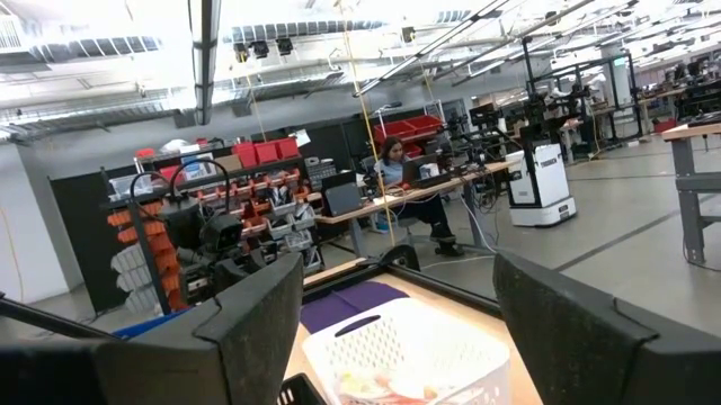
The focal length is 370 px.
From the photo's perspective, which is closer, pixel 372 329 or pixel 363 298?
pixel 372 329

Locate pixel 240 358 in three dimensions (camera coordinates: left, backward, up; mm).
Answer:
(22, -65, -28)

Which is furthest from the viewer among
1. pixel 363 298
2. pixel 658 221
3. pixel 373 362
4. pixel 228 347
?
pixel 658 221

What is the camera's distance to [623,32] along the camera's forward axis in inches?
190.78

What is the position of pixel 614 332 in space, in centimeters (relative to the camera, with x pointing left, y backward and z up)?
(-4.3, -6.1, -2.2)

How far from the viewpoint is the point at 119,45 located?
132.60 inches

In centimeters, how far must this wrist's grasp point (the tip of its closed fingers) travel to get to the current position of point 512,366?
38.1

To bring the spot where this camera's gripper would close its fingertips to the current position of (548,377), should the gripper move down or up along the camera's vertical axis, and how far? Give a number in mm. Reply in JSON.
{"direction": "down", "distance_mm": 20}

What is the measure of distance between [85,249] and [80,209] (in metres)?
0.410

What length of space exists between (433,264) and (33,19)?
401.3cm

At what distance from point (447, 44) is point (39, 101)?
194.81 inches

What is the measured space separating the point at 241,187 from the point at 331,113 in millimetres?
3210

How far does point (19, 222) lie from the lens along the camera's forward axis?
4275 mm

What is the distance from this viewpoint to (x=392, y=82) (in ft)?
17.213

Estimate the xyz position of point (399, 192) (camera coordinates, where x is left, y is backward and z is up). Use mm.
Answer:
(-280, -2753, 82)

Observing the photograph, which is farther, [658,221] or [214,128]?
[214,128]

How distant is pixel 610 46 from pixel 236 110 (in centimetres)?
528.8

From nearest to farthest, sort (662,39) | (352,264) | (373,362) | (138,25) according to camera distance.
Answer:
1. (373,362)
2. (352,264)
3. (138,25)
4. (662,39)

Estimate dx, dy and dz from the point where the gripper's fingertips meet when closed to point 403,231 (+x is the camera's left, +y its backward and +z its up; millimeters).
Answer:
(-466, -4066, -297)

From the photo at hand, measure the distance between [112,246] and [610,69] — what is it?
667.4 centimetres

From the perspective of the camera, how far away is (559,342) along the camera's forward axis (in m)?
0.076

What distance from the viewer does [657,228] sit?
2.830 m

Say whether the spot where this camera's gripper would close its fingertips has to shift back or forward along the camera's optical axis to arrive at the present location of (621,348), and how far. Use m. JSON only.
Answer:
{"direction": "back", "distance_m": 0.049}

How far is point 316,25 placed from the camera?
3.900 m

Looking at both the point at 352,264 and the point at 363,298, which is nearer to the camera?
the point at 363,298

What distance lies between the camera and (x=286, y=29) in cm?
388.3

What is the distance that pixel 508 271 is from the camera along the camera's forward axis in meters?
0.096
